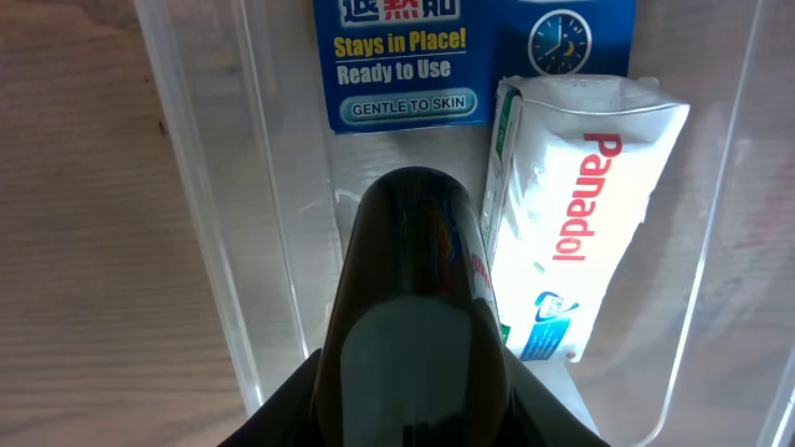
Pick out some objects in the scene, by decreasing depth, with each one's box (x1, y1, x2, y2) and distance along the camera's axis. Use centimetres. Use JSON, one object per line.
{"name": "clear plastic container", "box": [138, 0, 795, 446], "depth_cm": 21.0}
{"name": "blue cooling patch box", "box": [314, 0, 635, 133], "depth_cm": 13.0}

